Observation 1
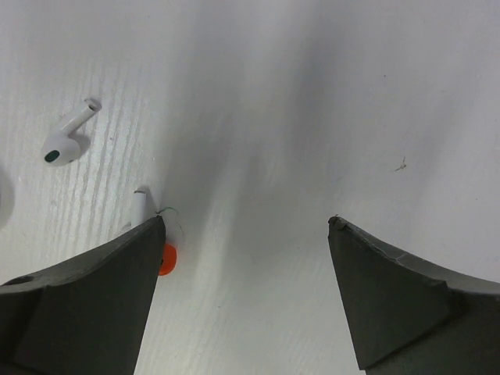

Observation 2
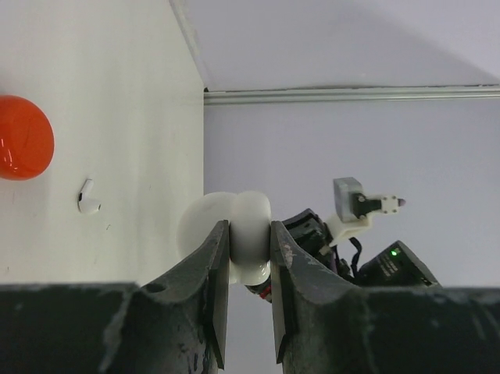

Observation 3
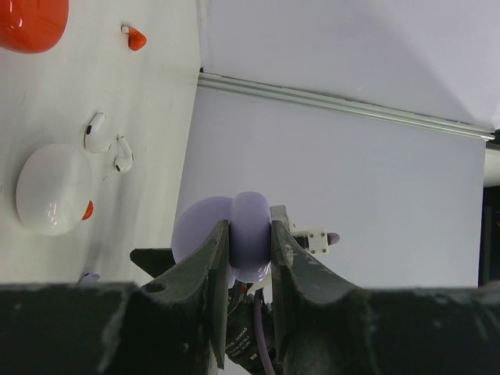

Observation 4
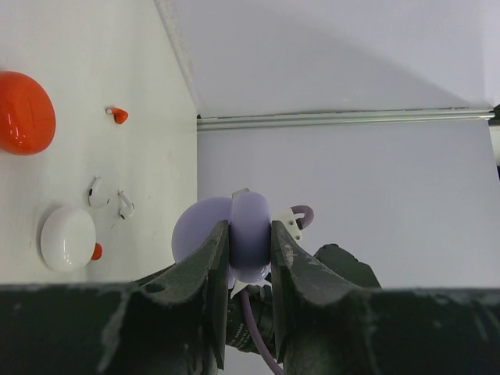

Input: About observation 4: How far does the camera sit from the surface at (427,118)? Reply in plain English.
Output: The range from the camera to the surface at (427,118) is 95.5 cm.
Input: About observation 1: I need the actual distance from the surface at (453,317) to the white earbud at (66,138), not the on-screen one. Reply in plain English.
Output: The 3D distance between the surface at (453,317) and the white earbud at (66,138) comes to 14.6 cm.
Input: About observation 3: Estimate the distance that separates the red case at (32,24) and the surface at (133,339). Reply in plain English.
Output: The distance separating the red case at (32,24) and the surface at (133,339) is roughly 13.0 cm.
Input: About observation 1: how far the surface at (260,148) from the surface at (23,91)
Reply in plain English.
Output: The actual distance between the surface at (260,148) and the surface at (23,91) is close to 10.6 cm.
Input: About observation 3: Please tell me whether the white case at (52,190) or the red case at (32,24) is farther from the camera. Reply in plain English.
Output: When the white case at (52,190) and the red case at (32,24) are compared by camera distance, the farther is the white case.
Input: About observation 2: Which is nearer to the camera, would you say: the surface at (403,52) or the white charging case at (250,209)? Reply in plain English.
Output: Measured from the camera, the closer of the surface at (403,52) and the white charging case at (250,209) is the white charging case at (250,209).
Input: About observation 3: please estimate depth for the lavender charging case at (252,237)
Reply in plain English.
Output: From where the picture was taken, the lavender charging case at (252,237) is about 13.7 cm away.
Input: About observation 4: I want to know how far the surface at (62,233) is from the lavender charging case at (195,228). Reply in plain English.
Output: A string stretched from the surface at (62,233) to the lavender charging case at (195,228) would measure 12.1 cm.
